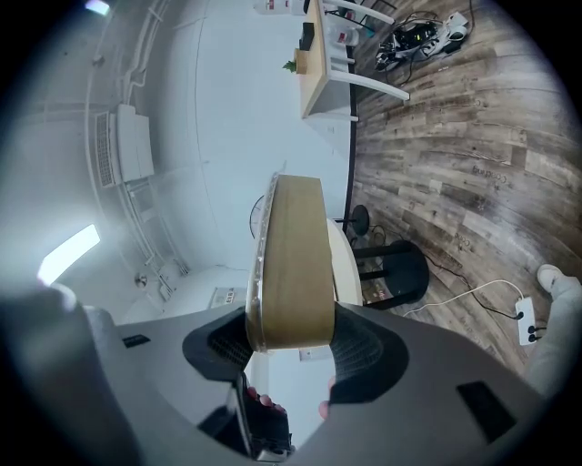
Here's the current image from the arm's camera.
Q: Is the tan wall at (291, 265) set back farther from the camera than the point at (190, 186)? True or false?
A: False
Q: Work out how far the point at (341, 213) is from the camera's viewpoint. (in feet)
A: Maybe 6.9 ft.
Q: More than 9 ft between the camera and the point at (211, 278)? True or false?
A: False
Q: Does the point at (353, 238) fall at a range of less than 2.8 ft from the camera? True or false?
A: False
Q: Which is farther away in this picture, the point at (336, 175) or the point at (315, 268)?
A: The point at (336, 175) is deeper.
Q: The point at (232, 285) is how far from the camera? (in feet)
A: Around 6.7 ft.
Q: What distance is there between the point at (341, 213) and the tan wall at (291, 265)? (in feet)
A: approx 7.2 ft
